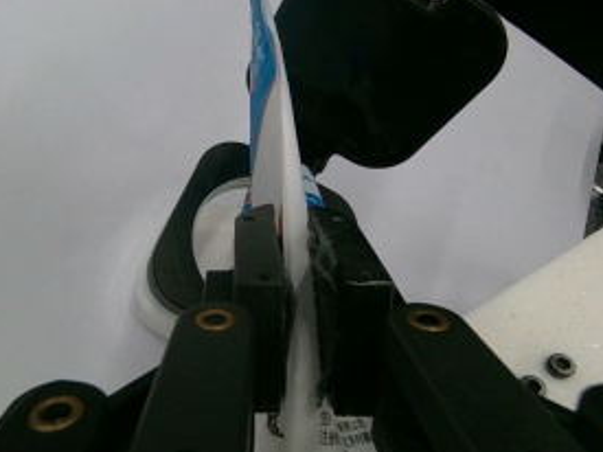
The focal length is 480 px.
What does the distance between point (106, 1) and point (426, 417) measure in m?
0.305

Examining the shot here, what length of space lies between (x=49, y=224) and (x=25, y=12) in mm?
130

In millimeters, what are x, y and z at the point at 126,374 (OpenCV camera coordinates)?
(-86, 73, 222)

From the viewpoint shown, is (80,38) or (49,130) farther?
(80,38)

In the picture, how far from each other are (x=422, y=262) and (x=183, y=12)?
0.224 meters

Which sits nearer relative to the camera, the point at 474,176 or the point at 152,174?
the point at 152,174

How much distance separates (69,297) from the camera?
0.728 feet

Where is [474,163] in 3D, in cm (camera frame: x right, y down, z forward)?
(12.6, -4.6, 36.9)

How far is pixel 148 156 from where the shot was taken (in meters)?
0.262

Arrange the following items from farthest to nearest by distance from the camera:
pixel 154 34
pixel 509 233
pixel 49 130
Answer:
pixel 509 233 > pixel 154 34 > pixel 49 130

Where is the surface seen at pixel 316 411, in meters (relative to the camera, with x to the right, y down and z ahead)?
(0.003, 0.035, 0.089)

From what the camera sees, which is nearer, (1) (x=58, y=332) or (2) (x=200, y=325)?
(2) (x=200, y=325)

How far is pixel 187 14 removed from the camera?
305 mm

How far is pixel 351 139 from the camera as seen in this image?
195mm

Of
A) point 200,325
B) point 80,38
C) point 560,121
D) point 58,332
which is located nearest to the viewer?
point 200,325

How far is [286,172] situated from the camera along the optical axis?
0.113 meters

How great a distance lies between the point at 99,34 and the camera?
274 mm

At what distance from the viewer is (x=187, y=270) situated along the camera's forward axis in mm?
169

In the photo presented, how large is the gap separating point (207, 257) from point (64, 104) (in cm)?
14.2

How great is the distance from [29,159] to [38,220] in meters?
0.034

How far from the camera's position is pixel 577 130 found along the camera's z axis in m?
0.433

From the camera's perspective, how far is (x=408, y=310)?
80 mm

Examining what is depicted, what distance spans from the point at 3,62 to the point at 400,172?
25.2cm
